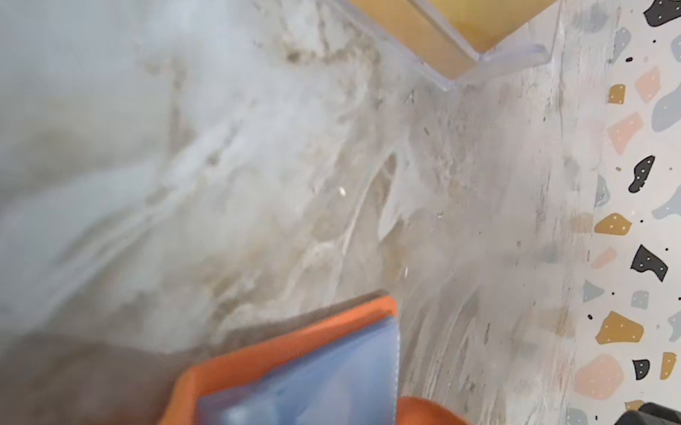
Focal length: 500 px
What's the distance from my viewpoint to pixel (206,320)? 8.4 centimeters
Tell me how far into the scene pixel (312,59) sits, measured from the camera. 10.7 centimeters
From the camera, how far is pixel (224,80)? 8.8 centimeters
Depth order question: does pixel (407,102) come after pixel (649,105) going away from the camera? no
